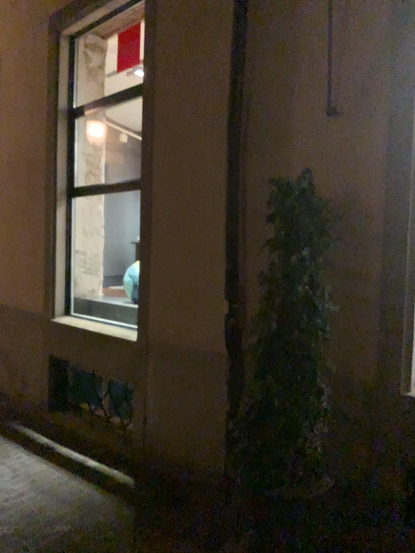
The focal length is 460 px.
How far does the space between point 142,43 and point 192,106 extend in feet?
2.80

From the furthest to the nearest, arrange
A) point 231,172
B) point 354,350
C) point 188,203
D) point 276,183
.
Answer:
point 188,203, point 231,172, point 354,350, point 276,183

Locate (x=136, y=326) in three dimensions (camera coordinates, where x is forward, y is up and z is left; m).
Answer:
(3.94, -0.47, 0.60)

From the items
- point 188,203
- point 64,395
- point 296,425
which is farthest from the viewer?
point 64,395

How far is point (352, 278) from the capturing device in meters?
2.81

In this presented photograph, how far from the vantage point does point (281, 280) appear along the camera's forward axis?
259cm

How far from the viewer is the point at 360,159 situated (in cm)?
276

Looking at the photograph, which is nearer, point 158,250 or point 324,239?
point 324,239

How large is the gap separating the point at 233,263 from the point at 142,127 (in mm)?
1448

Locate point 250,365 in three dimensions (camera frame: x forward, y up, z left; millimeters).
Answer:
(2645, -539, -251)

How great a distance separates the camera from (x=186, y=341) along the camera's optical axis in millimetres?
3609

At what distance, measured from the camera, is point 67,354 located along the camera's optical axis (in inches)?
188

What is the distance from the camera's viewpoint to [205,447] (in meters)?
3.51

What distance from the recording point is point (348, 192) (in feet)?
9.23

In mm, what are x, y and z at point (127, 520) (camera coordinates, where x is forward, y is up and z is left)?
(3041, -1638, 518)

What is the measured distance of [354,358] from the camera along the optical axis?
280 cm

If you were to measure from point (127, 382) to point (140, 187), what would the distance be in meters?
1.69

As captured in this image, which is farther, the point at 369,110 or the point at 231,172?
the point at 231,172

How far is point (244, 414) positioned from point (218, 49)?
2556 millimetres

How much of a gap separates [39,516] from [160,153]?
278 cm

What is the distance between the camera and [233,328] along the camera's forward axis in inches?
129

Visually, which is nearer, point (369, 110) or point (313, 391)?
point (313, 391)

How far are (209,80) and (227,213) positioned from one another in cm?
101
